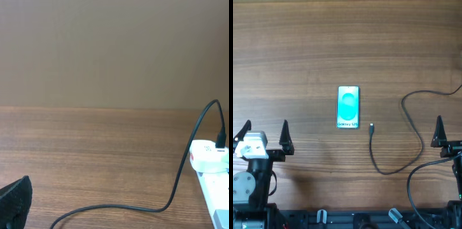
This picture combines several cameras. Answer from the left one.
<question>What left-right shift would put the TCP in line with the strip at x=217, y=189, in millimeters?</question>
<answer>131 mm to the right.</answer>
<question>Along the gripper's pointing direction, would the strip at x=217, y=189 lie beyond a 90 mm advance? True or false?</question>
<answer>True.</answer>
